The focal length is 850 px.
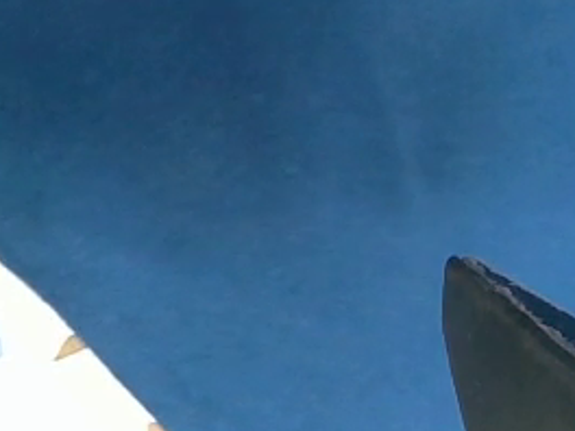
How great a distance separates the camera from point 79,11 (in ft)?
0.45

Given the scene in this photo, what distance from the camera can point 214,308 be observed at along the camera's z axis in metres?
0.18

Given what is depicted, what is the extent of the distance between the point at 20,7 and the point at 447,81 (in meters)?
0.08

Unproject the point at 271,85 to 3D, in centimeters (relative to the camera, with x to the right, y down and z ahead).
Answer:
(-0.3, -2.3, 14.9)

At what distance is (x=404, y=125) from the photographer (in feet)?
0.52

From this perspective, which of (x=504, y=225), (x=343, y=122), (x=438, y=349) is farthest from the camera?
(x=438, y=349)

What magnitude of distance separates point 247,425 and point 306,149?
3.12 inches

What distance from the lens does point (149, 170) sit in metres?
0.16

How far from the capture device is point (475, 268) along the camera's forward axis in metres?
0.14

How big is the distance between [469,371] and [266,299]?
57mm

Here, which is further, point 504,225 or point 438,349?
point 438,349

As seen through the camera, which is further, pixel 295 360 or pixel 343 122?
pixel 295 360

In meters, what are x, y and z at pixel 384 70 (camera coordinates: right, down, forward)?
(0.017, -0.026, 0.150)

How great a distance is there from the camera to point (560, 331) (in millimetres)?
109

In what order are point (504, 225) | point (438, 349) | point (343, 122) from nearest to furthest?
point (343, 122) → point (504, 225) → point (438, 349)

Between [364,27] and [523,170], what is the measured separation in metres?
0.05

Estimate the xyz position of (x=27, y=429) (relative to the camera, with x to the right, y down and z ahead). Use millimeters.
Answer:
(-61, 50, 201)

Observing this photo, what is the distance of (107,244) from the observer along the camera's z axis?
6.60 inches

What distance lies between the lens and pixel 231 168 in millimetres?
160

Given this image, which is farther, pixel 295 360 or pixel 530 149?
pixel 295 360

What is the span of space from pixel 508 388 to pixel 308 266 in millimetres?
66

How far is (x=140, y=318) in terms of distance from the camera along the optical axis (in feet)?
0.59

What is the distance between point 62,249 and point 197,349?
0.131ft
